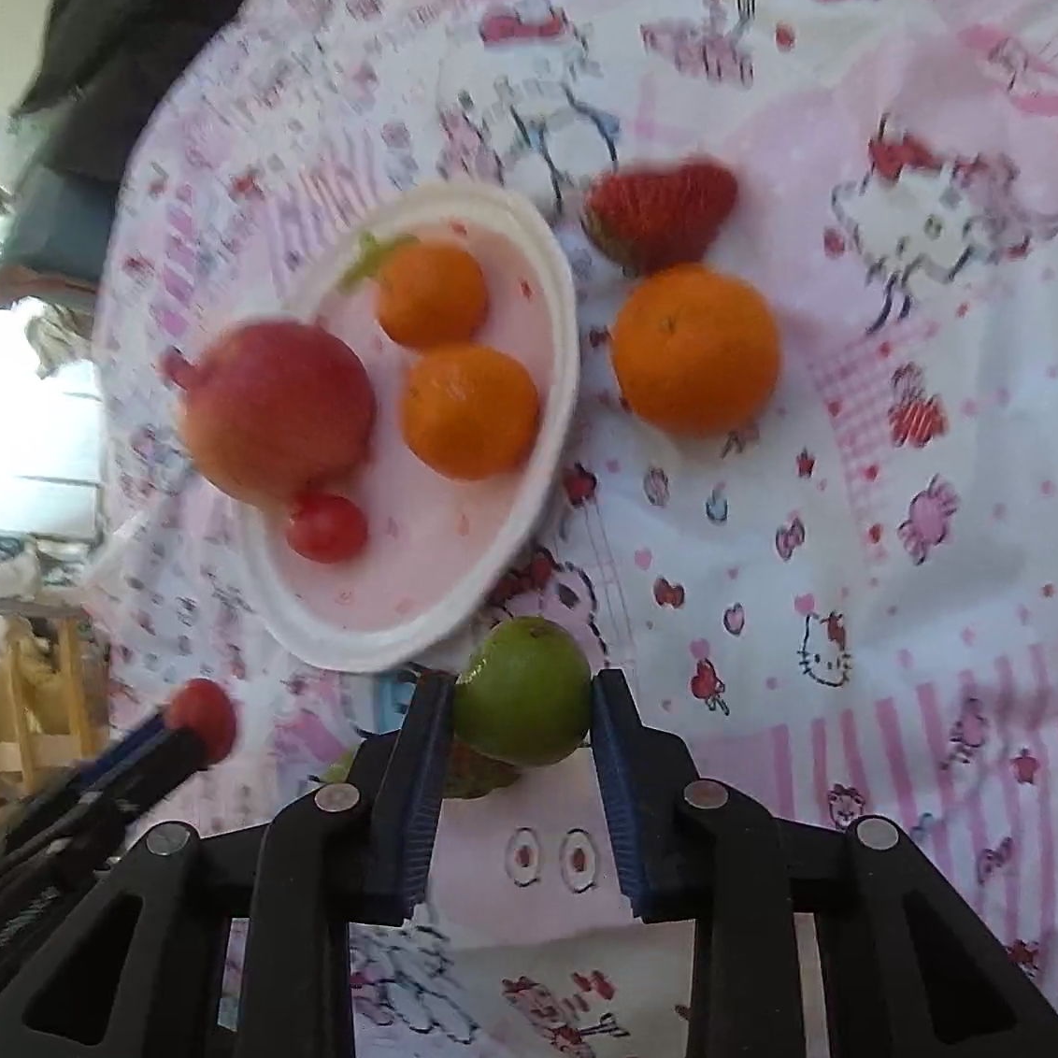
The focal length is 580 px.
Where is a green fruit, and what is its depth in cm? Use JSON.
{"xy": [524, 702], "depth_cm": 10.6}
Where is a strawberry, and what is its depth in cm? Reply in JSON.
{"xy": [662, 207], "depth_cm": 13.3}
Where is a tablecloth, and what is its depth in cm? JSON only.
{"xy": [1012, 482], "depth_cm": 9.0}
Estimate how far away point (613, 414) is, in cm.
16.4
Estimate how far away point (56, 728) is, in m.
1.31
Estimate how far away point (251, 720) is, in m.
0.26
